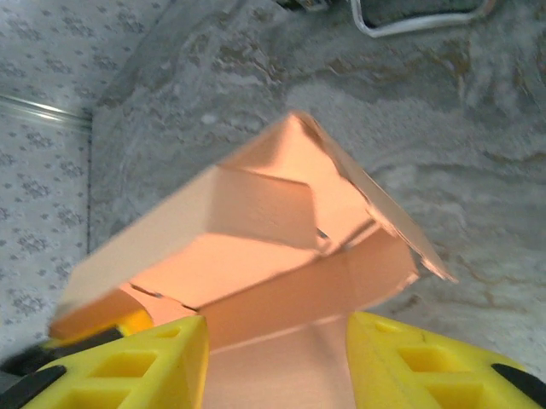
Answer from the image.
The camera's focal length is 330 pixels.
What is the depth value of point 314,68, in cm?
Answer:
It's roughly 31.6 centimeters from the lens.
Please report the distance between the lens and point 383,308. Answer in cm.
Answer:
Its depth is about 24.4 centimeters.
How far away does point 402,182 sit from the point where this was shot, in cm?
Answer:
The depth is 24.5 centimeters.
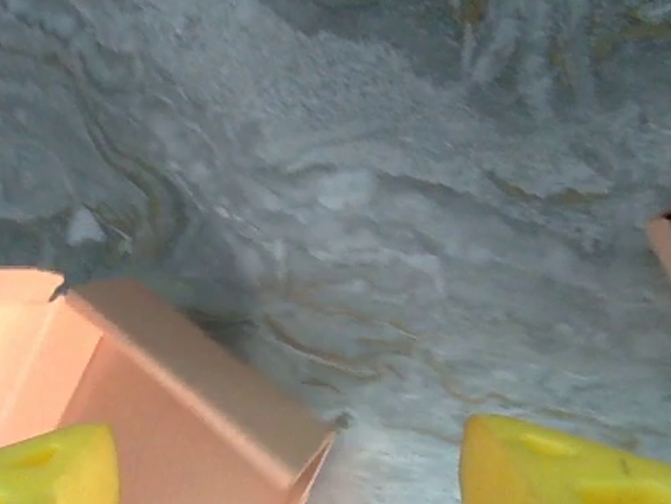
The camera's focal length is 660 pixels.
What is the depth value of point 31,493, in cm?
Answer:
It's roughly 7.0 centimeters from the lens.
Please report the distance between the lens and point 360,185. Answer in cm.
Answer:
Its depth is about 25.8 centimeters.
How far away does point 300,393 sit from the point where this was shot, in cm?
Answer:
The depth is 26.4 centimeters.
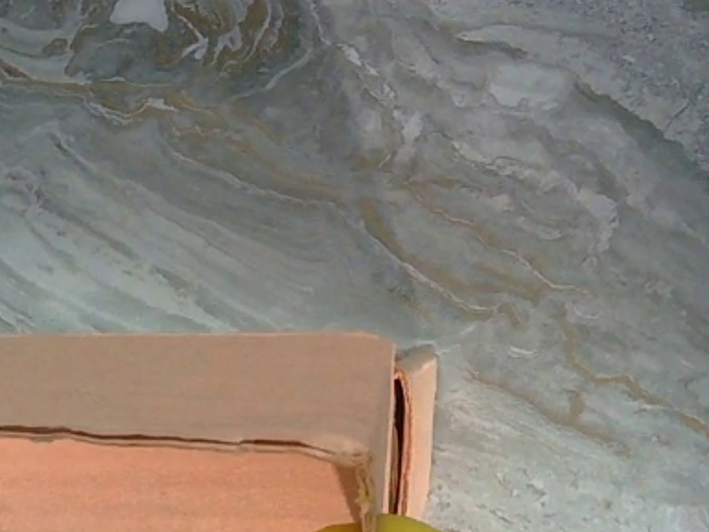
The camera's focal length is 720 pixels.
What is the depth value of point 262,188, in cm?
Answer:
It's roughly 22.8 centimeters from the lens.
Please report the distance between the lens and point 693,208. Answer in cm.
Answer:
Its depth is about 20.5 centimeters.
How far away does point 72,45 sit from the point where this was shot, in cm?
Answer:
The depth is 25.1 centimeters.
